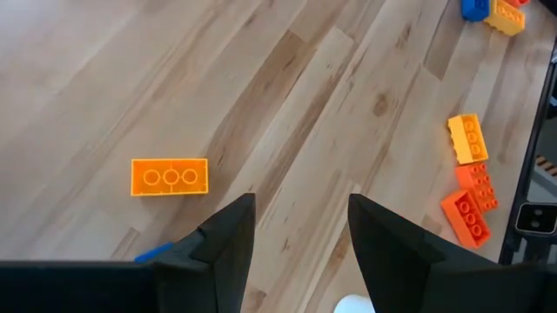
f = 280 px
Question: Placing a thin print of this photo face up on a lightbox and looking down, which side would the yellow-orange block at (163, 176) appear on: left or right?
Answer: left

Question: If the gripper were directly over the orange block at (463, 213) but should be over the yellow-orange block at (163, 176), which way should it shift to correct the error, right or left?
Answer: left

